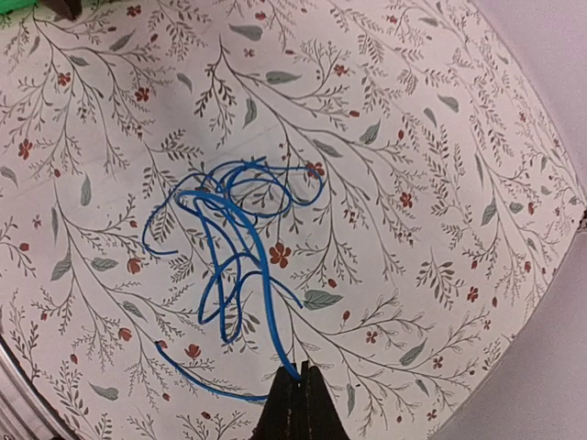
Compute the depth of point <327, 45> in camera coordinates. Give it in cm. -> 27.5
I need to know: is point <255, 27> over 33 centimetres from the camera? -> no
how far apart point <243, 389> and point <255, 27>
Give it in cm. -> 32.4
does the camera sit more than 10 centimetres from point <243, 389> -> yes
